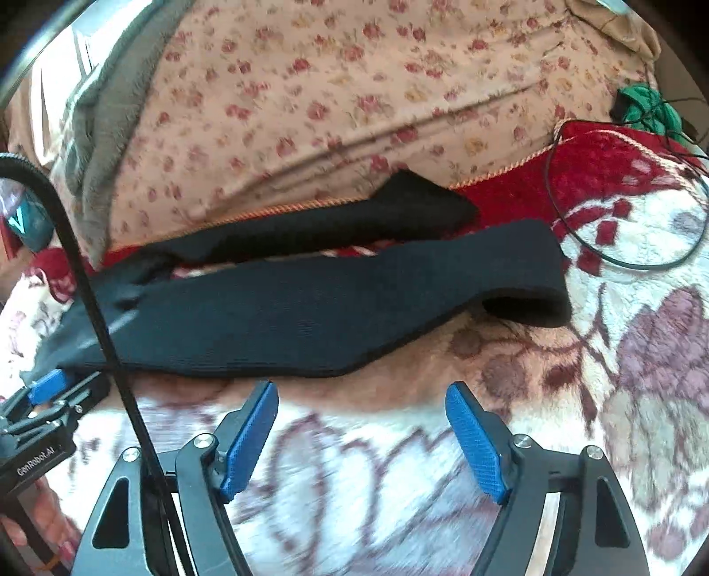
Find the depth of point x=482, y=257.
Estimated at 14.6 cm.
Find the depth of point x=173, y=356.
Estimated at 15.1 cm.
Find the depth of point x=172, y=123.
Estimated at 29.3 cm.
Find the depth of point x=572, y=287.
Estimated at 16.8 cm.
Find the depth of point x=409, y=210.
Estimated at 23.9 cm.
